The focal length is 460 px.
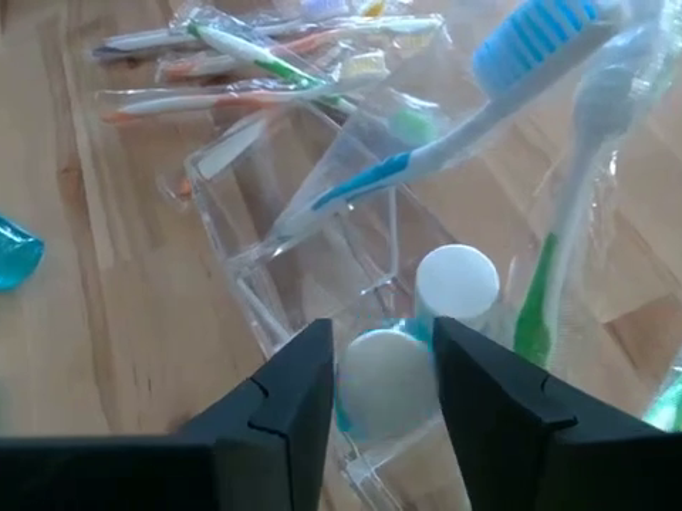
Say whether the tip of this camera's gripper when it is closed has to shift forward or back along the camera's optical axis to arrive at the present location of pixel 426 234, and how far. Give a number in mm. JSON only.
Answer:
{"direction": "forward", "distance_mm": 127}

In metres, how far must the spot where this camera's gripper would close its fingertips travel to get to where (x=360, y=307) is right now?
0.11

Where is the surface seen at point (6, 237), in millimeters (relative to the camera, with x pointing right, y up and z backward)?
(-181, 10, -247)

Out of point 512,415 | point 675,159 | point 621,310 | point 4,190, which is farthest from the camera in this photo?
point 4,190

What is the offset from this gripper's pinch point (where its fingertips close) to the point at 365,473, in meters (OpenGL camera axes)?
(-0.001, -0.071, -0.079)

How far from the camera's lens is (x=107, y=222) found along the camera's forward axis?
0.26m

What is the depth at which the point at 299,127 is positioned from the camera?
27.7cm

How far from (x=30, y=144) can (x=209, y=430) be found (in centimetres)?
32.0

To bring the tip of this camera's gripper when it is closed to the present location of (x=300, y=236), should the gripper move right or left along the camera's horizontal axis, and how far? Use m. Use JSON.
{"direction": "left", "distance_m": 0.033}

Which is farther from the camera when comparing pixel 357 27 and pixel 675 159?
pixel 357 27

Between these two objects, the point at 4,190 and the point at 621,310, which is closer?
the point at 621,310

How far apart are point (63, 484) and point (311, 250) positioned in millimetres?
206

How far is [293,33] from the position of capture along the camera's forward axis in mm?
317

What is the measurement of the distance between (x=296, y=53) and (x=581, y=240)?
8.28 inches

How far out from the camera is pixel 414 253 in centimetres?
23.2

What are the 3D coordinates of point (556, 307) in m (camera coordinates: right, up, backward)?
(0.099, -0.024, -0.208)

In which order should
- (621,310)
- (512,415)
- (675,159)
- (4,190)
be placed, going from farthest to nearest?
(4,190), (675,159), (621,310), (512,415)

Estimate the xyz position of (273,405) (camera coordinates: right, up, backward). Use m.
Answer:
(-0.009, -0.021, -0.064)

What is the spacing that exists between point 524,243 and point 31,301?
26.0cm

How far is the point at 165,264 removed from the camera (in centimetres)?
24.6

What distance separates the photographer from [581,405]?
6.4 centimetres

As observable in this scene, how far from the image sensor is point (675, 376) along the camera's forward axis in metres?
0.19

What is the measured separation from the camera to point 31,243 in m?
0.25

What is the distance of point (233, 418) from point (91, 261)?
9.01 inches

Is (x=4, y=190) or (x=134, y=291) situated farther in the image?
(x=4, y=190)

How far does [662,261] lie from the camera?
213 millimetres

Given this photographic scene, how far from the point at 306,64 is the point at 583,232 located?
0.20 m
